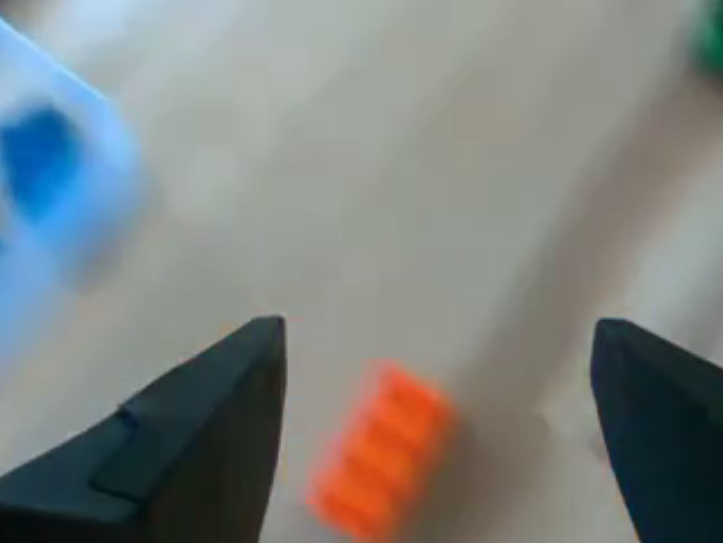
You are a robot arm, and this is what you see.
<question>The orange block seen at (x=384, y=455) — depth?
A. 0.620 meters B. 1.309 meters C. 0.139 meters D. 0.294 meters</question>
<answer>D. 0.294 meters</answer>
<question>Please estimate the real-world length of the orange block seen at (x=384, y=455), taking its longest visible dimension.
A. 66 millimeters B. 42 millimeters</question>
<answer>A. 66 millimeters</answer>
